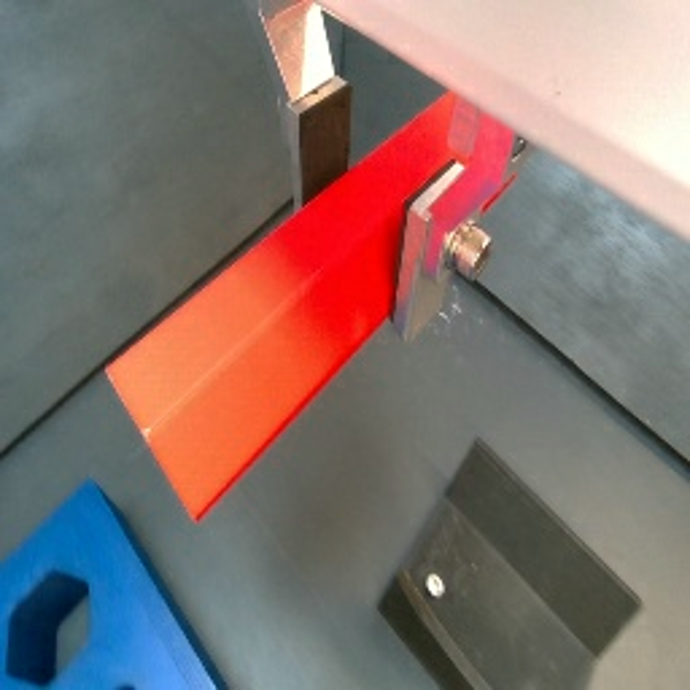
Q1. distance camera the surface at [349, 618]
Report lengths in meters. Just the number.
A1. 0.275

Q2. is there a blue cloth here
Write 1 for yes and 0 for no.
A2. 0

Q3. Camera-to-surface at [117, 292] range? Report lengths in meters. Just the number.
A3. 0.340

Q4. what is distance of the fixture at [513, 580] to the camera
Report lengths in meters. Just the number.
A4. 0.284

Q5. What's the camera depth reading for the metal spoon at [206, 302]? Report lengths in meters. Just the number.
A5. Metal spoon not visible

